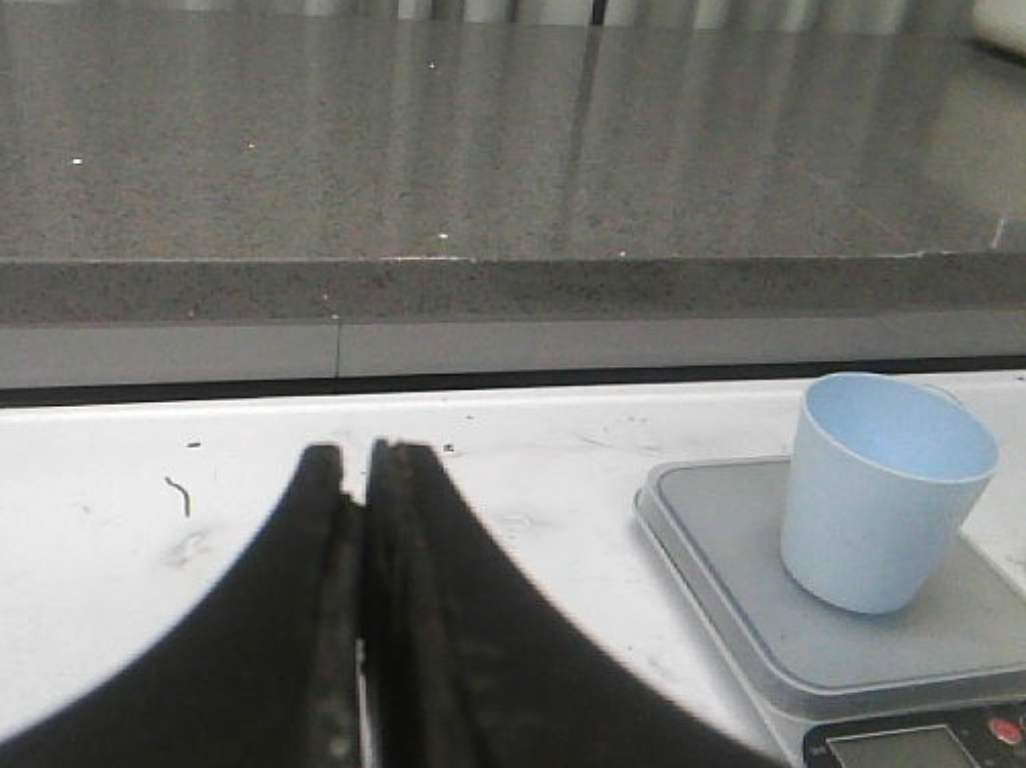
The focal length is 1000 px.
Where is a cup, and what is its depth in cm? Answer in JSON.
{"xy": [910, 501], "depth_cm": 38.9}
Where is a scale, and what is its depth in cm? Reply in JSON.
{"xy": [896, 709], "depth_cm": 40.4}
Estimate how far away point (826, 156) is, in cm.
81.2
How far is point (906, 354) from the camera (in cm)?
69.0
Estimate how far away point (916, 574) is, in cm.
41.4
